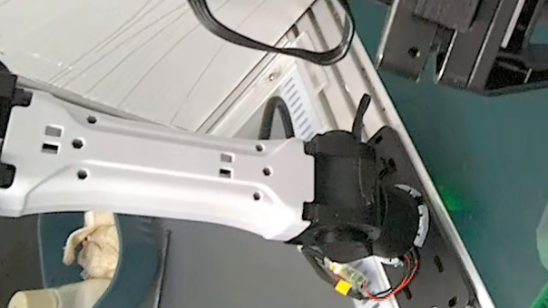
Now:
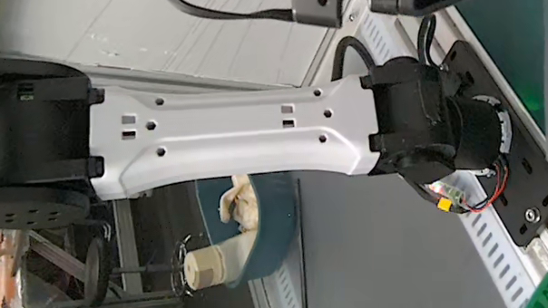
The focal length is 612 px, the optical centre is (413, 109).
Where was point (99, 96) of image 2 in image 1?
[25, 98]
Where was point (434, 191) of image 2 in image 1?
[333, 272]
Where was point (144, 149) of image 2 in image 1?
[64, 168]
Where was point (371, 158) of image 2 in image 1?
[299, 227]
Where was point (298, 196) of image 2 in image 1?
[166, 249]
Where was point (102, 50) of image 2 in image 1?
out of view
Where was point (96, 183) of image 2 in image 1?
out of view
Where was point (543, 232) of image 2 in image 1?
out of view
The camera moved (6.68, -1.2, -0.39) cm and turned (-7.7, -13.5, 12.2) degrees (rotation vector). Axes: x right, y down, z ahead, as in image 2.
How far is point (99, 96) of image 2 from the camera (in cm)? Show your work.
Same point in image 1: (25, 98)
Lens distortion: small
Corrected for the turn = (25, 98) rotated by (7.7, 13.5, -12.2) degrees = (200, 81)
Shift in x = 200 - 99 = 101 px
Pixels from centre = 200 - 413 = -213 px
Depth = (focal length × move right - pixels from centre × move ahead) / shift = (612 × 6.68 - (-213) × (-0.39)) / 101 = (4088.16 - 83.07) / 101 = 4005.09 / 101 = 39.7 cm
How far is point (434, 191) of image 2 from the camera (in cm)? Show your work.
Same point in image 1: (333, 272)
Lens distortion: small, but non-square pixels can throw off triangulation
Depth ≈ 60.0 cm
